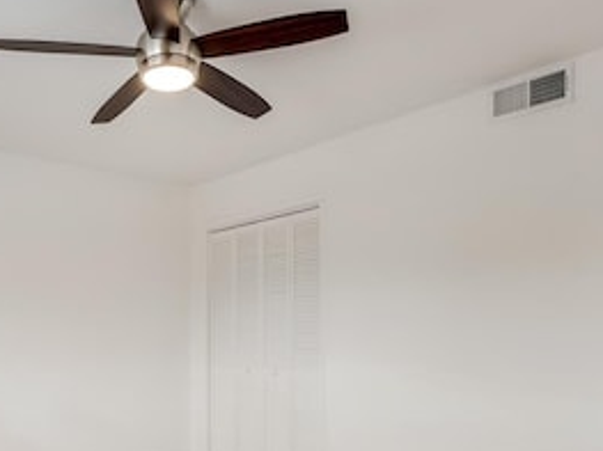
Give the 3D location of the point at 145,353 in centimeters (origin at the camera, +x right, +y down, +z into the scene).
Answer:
(-134, 110, 495)

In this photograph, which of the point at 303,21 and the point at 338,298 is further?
the point at 338,298

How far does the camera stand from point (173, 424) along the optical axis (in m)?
5.05

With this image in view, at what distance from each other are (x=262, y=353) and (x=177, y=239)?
1336 mm

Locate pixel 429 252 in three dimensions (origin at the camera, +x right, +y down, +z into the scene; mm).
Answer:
(738, 206, 3954)

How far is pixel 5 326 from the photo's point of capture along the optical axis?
4.06m

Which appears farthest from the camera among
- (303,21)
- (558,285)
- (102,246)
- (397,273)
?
(102,246)

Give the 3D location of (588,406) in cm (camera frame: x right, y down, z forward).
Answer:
(139, 94, 325)

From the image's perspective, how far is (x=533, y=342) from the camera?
3.48 meters

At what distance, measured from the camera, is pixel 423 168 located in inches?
160

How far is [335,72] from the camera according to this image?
3.46 meters

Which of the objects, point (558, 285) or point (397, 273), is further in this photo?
point (397, 273)

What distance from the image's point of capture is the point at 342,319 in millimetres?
4301

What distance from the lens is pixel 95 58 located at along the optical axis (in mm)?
3021

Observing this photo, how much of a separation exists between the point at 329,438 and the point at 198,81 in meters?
2.69

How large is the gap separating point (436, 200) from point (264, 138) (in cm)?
124

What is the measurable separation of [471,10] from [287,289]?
241cm

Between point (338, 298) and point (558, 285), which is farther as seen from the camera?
point (338, 298)

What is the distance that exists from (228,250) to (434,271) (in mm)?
1972

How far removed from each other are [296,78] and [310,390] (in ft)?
7.36

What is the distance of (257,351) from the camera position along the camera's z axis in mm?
4903

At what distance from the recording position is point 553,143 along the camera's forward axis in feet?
11.8

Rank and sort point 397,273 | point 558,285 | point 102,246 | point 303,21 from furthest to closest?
point 102,246, point 397,273, point 558,285, point 303,21
